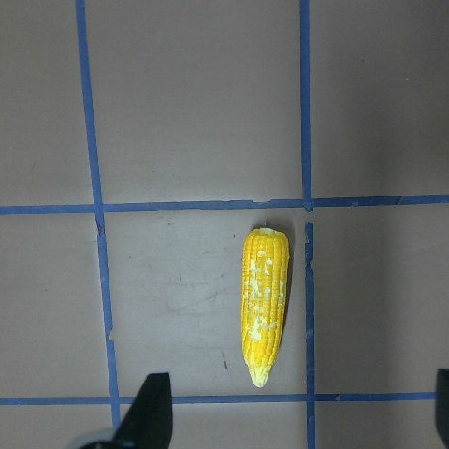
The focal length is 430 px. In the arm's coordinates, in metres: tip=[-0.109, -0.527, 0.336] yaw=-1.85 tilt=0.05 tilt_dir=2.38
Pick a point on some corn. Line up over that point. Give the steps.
Corn: pixel (267, 245)
Where the gripper would land: (284, 237)
Gap right in the image ≈ -0.019 m
Gap up in the image ≈ -0.006 m
Image right, in the arm's axes = (cos(yaw), sin(yaw)) = (cos(-1.85), sin(-1.85)) = (-0.276, -0.961)
Image up, in the arm's axes = (-sin(yaw), cos(yaw)) = (0.961, -0.276)
Move = gap right × image right + gap up × image up = -0.019 × (-0.276, -0.961) + (-0.006) × (0.961, -0.276) = (-0.001, 0.020) m
Target = tip + move = (-0.109, -0.527) + (-0.001, 0.020) = (-0.110, -0.507) m
Length of the move = √((-0.001)² + 0.020²) = 0.02002 m
Already lined up (within 0.02 m)? 0.02002 ≥ 0.02, so no
